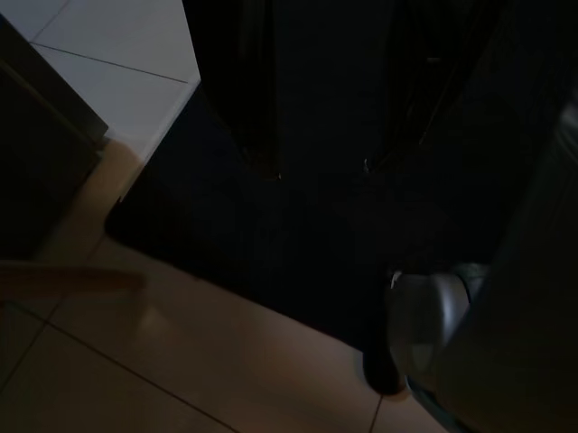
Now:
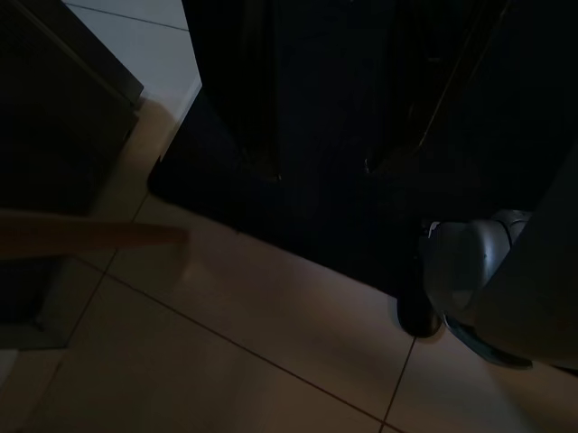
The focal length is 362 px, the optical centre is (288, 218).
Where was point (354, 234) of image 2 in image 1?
[319, 282]
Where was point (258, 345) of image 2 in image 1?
[214, 405]
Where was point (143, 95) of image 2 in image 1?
[107, 135]
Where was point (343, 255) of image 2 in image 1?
[308, 305]
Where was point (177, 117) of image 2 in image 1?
[142, 158]
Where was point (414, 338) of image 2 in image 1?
[381, 396]
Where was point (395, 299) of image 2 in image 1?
[361, 353]
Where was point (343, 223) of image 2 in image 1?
[308, 271]
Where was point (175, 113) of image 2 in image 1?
[140, 154]
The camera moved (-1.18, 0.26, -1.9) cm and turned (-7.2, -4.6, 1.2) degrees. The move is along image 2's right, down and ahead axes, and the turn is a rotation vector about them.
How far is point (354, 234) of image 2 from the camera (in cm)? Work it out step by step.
Match in image 1: (319, 282)
Lens distortion: small
Without the rotation = (319, 282) rotated by (7.2, 4.6, -1.2) degrees = (349, 235)
Parallax in x = 349 − 354 = -5 px, too small to triangulate
Depth ≈ 60.8 cm
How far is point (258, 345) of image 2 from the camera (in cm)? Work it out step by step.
Match in image 1: (214, 405)
Lens distortion: small
Without the rotation = (214, 405) rotated by (7.2, 4.6, -1.2) degrees = (250, 350)
Parallax in x = 250 − 258 = -8 px, too small to triangulate
Depth ≈ 58.8 cm
